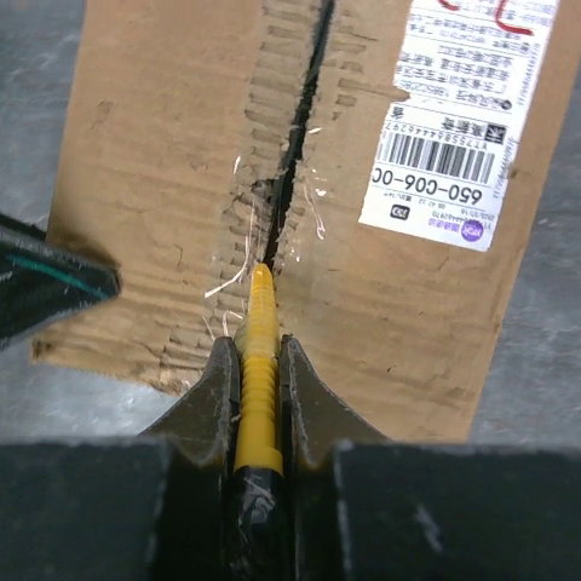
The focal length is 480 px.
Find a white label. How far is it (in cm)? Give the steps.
Pixel: (470, 59)
Edges: (409, 99), (523, 127)
Size in pixels = √((523 − 409)² + (127 − 99)²) = 117 px
Real size ≈ 4.3 cm
Depth = focal length × real size / size in pixels = 480 × 4.3 / 117 = 17.6 cm
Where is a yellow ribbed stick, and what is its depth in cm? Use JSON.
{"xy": [258, 450], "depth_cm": 8.8}
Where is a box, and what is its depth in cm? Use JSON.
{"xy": [395, 281], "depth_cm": 18.2}
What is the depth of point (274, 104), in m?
0.180
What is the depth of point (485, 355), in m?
0.182
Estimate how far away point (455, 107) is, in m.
0.173
